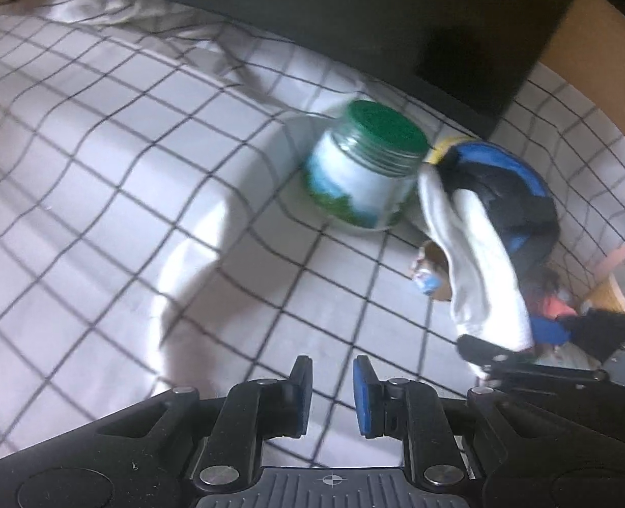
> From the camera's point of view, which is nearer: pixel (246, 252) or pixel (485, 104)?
Pixel (246, 252).
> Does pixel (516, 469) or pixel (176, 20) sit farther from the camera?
Pixel (176, 20).
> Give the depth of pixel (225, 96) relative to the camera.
27.4 centimetres.
